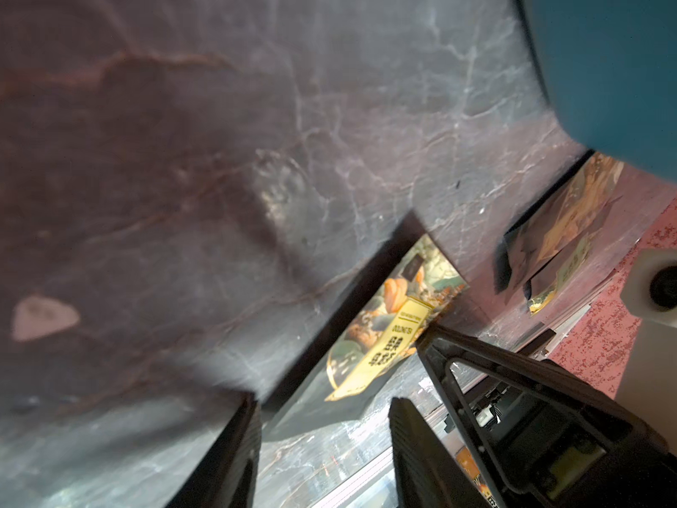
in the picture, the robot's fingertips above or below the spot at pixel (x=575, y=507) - above
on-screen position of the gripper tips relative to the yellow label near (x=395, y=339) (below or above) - below
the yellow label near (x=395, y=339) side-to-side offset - 3.0 cm right
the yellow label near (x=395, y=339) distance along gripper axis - 3.2 cm
